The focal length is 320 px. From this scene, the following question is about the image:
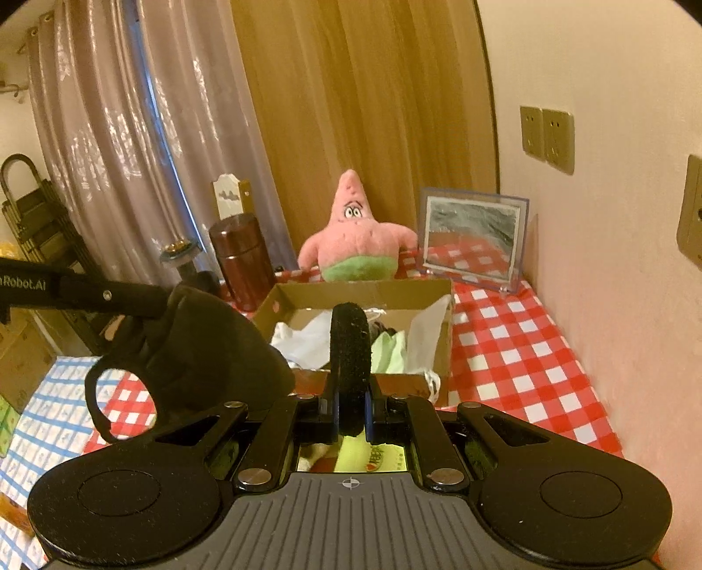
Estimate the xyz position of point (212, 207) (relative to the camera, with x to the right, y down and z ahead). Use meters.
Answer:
(-0.749, -0.520, 1.610)

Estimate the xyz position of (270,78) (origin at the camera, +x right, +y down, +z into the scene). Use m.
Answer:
(-0.168, -0.469, 0.551)

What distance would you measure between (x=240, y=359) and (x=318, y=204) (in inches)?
22.78

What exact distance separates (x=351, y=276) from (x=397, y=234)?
0.127 m

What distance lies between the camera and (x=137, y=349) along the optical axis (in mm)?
165

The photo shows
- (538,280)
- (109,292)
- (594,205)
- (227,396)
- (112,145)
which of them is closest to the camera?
(109,292)

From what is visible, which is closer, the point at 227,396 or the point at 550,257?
the point at 227,396

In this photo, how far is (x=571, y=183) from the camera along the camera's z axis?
0.365 m

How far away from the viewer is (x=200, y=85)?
120.7cm

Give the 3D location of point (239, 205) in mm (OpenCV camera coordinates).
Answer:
(-428, -380, 1177)

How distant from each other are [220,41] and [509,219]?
1521 millimetres

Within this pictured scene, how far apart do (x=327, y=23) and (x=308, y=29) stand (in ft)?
0.132

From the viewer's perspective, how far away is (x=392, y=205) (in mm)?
716

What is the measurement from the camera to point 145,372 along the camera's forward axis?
0.551ft

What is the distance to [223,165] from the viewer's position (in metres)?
1.435

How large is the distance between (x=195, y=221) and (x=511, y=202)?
1644 mm

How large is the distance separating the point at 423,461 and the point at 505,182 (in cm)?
72.3

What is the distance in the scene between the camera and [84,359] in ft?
3.804

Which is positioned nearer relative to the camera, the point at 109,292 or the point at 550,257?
the point at 109,292

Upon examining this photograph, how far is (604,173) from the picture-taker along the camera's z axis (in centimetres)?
28.0

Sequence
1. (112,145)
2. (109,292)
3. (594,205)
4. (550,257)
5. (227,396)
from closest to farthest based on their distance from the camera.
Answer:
(109,292)
(227,396)
(594,205)
(550,257)
(112,145)

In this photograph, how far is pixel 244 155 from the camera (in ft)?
4.774

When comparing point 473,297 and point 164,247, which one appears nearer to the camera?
point 473,297
